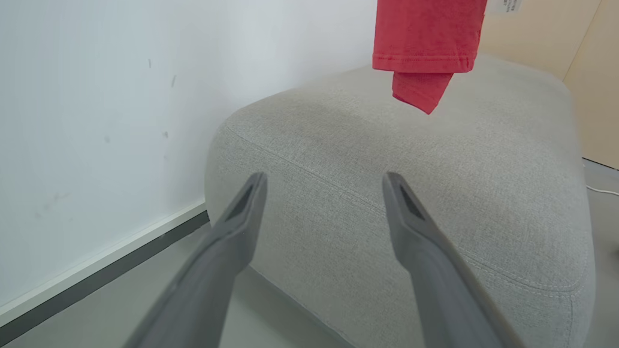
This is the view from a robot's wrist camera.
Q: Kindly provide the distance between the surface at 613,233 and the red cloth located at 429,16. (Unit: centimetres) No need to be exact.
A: 108
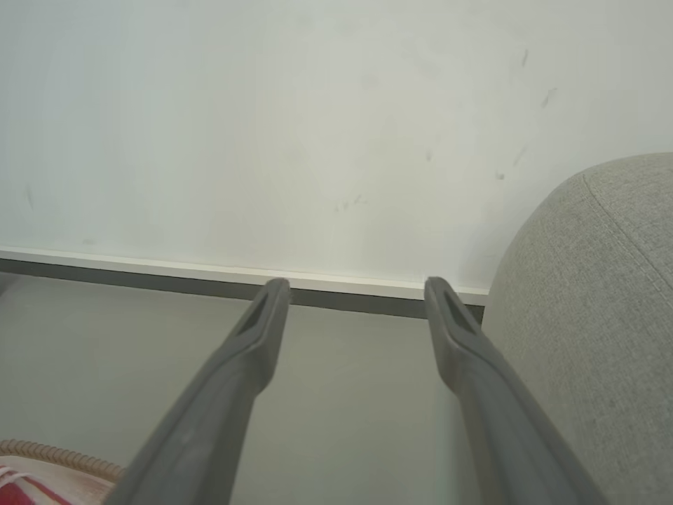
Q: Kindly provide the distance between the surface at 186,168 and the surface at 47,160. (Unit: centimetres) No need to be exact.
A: 26
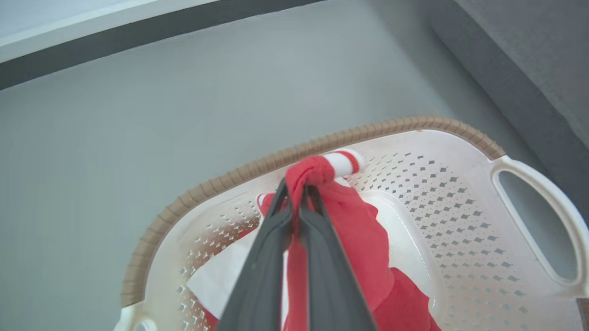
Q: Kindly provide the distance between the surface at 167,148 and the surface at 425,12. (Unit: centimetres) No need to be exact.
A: 55
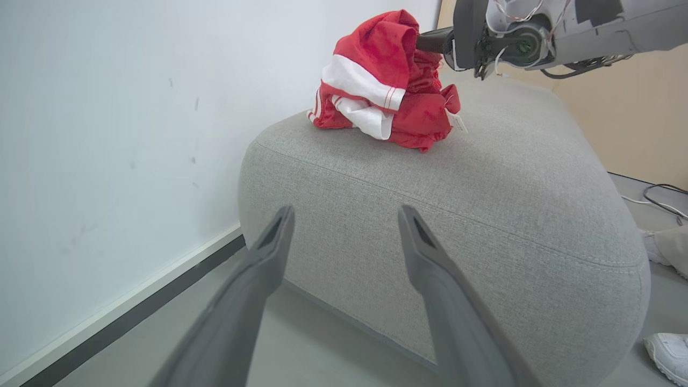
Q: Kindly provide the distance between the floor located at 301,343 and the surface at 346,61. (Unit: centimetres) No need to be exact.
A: 46
